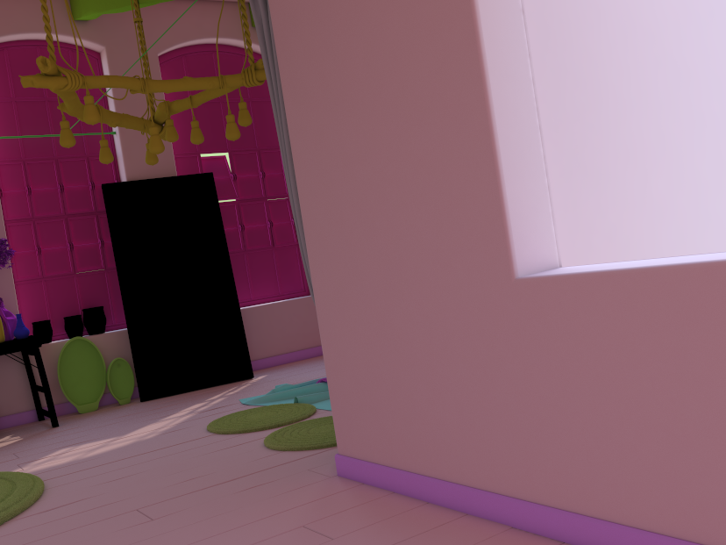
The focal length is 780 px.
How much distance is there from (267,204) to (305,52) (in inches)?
216

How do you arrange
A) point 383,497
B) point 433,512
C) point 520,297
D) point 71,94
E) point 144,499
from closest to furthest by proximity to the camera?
1. point 520,297
2. point 433,512
3. point 383,497
4. point 144,499
5. point 71,94

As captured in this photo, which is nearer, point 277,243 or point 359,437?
point 359,437

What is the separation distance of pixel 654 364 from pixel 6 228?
678 centimetres

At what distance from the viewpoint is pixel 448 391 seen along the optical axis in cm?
313

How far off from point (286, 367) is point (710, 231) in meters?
5.66

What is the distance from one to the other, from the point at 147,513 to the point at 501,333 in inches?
80.7

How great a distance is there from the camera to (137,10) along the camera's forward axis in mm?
6222

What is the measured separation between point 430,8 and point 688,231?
152 cm

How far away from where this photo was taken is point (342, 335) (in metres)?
3.74

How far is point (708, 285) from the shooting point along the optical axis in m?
2.14

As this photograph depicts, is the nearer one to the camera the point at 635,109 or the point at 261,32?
the point at 635,109

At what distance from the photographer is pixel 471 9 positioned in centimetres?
273

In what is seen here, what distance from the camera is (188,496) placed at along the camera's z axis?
397cm

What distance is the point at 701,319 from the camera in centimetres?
217

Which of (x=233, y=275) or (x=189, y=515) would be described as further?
(x=233, y=275)

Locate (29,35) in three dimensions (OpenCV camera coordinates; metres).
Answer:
(-3.27, -2.32, 7.59)

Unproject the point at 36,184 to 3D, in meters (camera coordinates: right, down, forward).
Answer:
(-3.24, -0.87, 7.67)

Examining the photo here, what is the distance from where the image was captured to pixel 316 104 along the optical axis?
3646mm

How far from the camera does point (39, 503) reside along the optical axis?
4265 mm

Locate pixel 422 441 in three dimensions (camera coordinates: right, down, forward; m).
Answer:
(0.25, 0.72, 3.32)

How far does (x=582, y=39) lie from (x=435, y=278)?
3.69 feet

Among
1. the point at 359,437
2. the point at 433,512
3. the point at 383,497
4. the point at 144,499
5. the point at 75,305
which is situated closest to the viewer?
the point at 433,512
